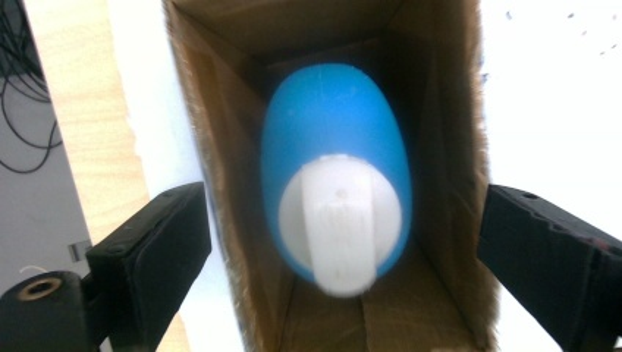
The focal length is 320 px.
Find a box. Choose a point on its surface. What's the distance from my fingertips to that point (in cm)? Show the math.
Where the fingertips would meet: pixel (338, 197), depth ≈ 11.4 cm
Box: pixel (245, 40), depth ≈ 16.3 cm
Forward = object depth - fingertip depth = 16.3 - 11.4 = 4.9 cm
Right of the fingertips ≈ -4.3 cm
Down from the fingertips ≈ -7.7 cm
Distance = √(forward² + right² + down²) = √(4.9² + (-4.3)² + (-7.7)²) = 10.1 cm
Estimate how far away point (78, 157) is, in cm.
31.7
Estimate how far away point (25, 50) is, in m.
1.004
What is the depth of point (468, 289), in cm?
13.1
